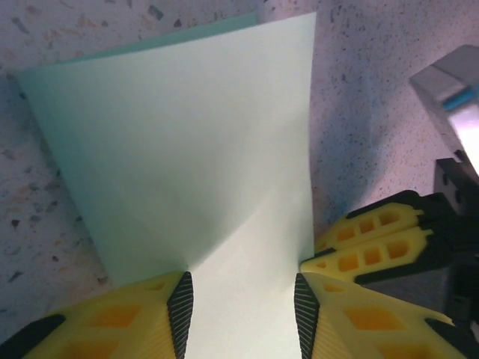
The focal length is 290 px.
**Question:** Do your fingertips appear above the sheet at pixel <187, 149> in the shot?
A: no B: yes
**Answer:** A

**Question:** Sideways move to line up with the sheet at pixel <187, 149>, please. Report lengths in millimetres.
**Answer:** 20 mm to the left

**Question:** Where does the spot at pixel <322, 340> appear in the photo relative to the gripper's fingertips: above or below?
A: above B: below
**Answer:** B

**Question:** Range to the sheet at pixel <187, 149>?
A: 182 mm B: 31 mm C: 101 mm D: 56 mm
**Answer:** C

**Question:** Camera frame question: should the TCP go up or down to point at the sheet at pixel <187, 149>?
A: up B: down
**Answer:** A

